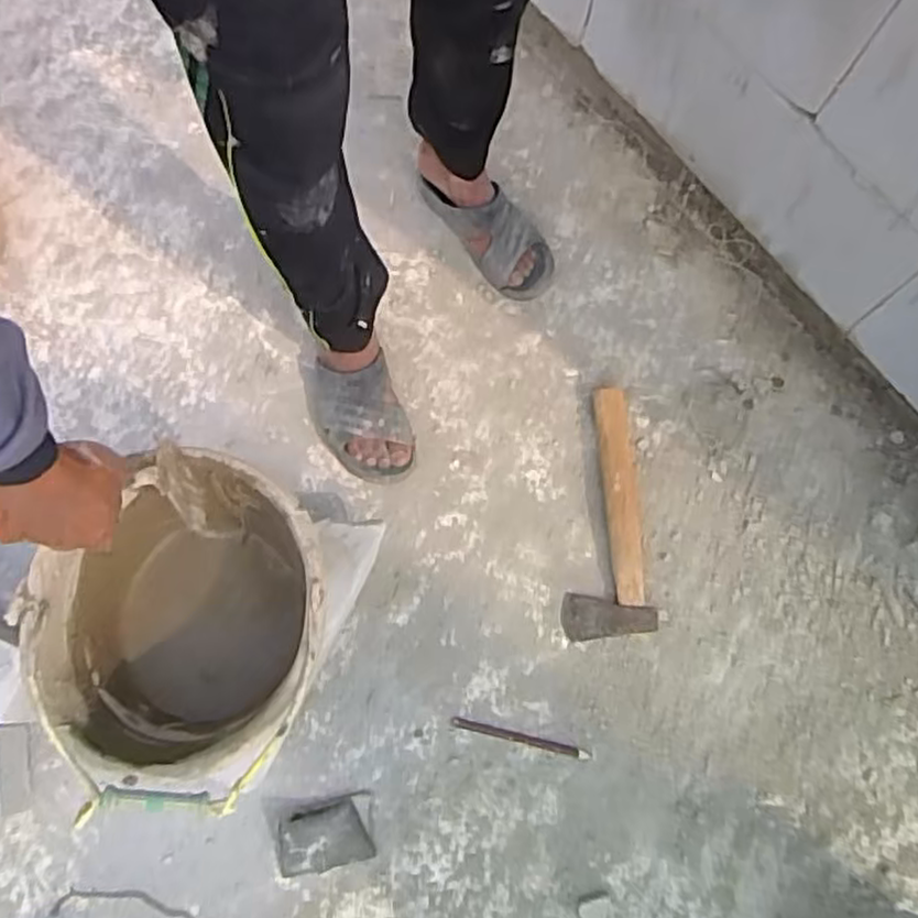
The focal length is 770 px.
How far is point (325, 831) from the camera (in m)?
0.88
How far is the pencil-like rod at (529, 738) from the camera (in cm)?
95.6
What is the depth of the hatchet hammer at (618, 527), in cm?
103.1
